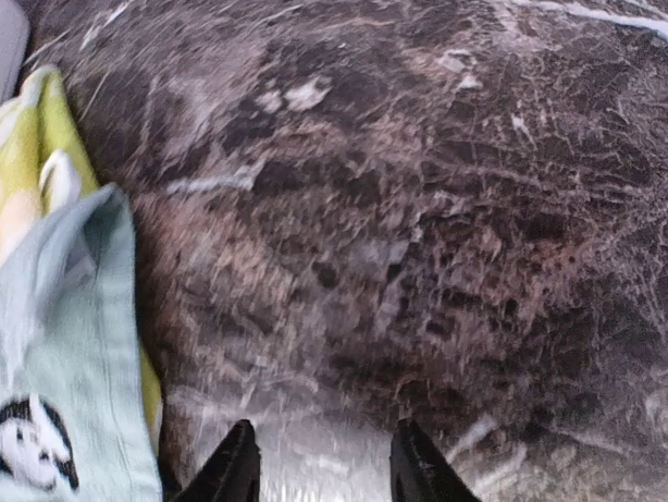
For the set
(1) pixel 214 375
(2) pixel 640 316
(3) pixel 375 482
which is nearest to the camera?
(2) pixel 640 316

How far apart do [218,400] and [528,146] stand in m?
0.140

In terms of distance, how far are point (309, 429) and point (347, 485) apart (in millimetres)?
25

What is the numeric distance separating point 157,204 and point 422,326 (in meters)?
0.115

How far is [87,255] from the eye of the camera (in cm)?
12.2

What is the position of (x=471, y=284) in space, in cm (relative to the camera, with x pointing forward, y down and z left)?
(10.6, 1.0, -4.1)

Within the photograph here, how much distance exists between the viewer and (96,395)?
119 mm

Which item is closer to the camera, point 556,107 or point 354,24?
point 556,107

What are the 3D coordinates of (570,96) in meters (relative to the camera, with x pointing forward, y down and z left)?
(0.098, -0.050, -0.078)

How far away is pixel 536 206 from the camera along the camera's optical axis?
0.101 m

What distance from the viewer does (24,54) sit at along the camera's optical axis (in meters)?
0.209

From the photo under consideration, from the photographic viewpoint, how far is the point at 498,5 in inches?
4.17

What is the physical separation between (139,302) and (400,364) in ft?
0.360

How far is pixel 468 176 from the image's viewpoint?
10.8 cm

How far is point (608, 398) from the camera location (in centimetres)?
9.0

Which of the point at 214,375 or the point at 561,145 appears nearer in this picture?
the point at 561,145

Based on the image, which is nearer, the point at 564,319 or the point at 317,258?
the point at 564,319

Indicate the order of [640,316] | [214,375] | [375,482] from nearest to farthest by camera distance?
1. [640,316]
2. [375,482]
3. [214,375]

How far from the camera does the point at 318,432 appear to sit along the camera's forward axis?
11.7 cm

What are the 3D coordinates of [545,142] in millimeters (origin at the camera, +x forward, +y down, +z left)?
(101, -34, -67)

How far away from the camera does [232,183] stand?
13.3cm

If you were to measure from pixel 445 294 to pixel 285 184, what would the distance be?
0.064 m

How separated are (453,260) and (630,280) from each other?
0.059 meters
